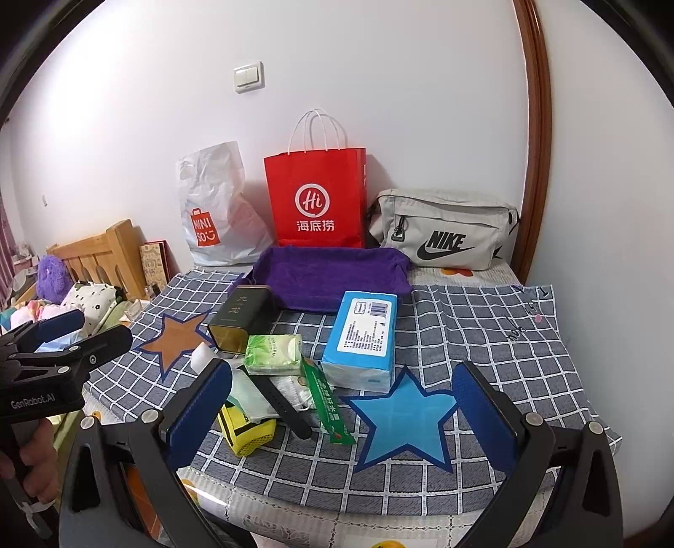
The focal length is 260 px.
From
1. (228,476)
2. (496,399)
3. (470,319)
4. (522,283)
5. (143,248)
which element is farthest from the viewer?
(143,248)

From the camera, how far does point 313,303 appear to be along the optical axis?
47.0 cm

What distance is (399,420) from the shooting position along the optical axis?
29.1 cm

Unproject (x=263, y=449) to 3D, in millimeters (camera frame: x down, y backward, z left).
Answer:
(201, -266, 97)

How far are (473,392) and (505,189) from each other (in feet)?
2.42

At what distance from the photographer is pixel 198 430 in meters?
0.07

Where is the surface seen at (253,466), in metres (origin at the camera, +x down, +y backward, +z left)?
(0.213, -0.242, 0.106)

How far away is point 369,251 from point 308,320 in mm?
244

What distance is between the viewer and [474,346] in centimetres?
37.8

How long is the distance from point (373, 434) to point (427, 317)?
0.24 m

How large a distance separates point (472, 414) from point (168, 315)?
597mm

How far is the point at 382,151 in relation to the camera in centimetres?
61.2

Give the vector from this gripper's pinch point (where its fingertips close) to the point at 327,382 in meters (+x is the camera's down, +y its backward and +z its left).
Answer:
(0.091, -0.199, 0.021)

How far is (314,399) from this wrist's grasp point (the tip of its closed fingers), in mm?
184

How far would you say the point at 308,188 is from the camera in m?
0.58

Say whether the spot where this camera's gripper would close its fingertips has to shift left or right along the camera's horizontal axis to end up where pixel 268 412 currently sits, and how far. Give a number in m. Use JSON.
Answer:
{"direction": "left", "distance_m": 0.090}

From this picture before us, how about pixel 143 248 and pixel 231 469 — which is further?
pixel 143 248

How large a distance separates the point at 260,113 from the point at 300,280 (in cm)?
48.6

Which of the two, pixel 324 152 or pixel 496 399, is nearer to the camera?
pixel 496 399

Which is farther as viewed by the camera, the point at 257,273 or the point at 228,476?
the point at 257,273

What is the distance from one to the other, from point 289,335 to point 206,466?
0.703 feet

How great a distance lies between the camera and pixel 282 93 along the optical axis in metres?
0.55

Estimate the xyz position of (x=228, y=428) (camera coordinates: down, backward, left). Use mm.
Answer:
(179, -271, 144)

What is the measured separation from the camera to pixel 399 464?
23.9cm

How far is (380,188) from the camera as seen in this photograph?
66.8 cm

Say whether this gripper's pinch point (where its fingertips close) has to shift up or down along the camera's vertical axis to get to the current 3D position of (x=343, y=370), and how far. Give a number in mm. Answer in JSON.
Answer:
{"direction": "down", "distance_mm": 70}

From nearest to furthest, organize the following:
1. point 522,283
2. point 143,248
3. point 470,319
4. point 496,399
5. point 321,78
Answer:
point 496,399 → point 470,319 → point 321,78 → point 522,283 → point 143,248
